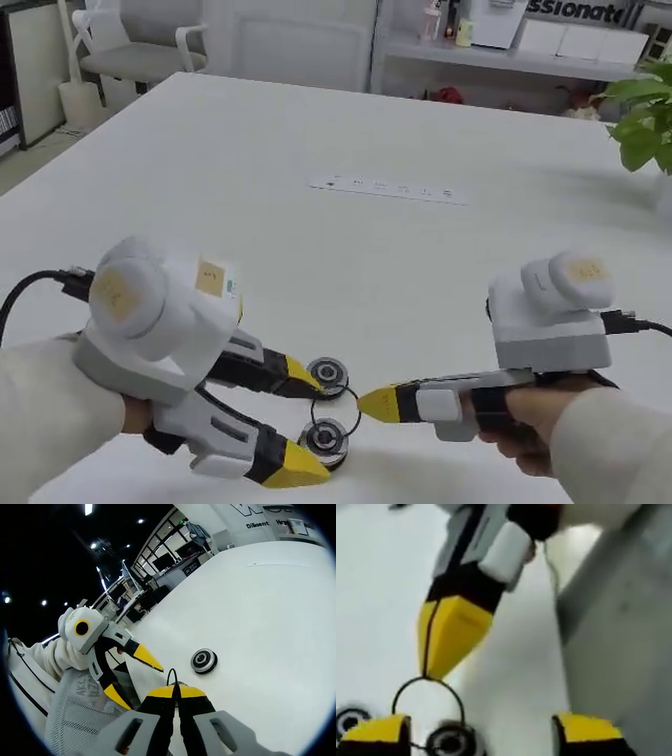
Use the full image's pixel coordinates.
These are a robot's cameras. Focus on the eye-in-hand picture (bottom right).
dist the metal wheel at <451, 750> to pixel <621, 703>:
141 millimetres.
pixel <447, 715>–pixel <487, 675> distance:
51 millimetres.
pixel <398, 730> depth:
96 millimetres.
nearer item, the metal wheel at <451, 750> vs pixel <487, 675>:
The metal wheel at <451, 750>.
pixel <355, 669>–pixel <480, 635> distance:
138 millimetres.
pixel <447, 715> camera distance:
197 millimetres.
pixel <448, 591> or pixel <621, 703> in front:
Pixel <448, 591>.
